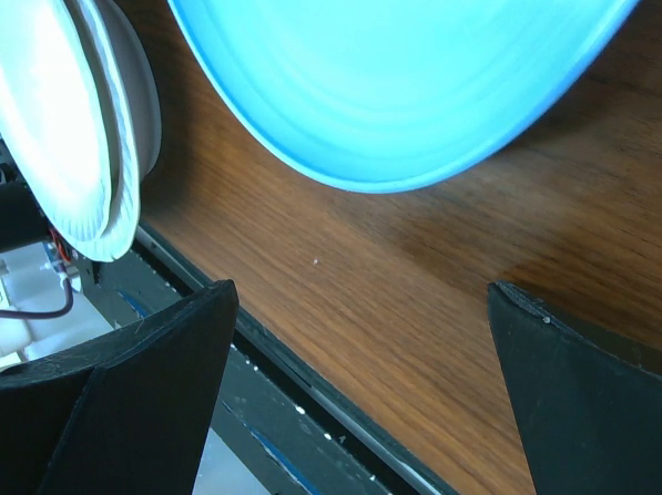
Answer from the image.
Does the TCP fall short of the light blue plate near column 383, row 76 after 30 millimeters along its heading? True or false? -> true
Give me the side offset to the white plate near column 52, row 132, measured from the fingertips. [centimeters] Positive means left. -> 20.7
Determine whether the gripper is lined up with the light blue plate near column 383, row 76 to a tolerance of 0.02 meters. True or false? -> false
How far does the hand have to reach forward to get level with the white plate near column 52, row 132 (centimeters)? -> 15.6
